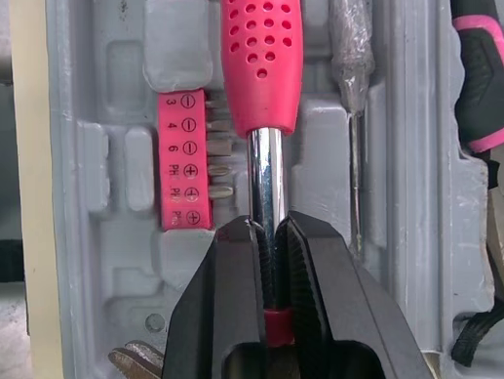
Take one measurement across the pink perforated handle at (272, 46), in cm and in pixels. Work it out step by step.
Real size ~ 2.1 cm
Edges: (221, 46), (302, 46)
Size in pixels = 302 - 221 = 81 px
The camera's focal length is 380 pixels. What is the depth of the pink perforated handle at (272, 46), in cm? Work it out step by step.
Distance from the camera = focal length * real size / size in pixels = 380 * 2.1 / 81 = 9.9 cm
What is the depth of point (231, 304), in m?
0.063
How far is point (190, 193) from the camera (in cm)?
12.9
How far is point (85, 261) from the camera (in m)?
0.132
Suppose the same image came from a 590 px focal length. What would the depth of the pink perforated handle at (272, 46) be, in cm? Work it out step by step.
Distance from the camera = focal length * real size / size in pixels = 590 * 2.1 / 81 = 15.3 cm
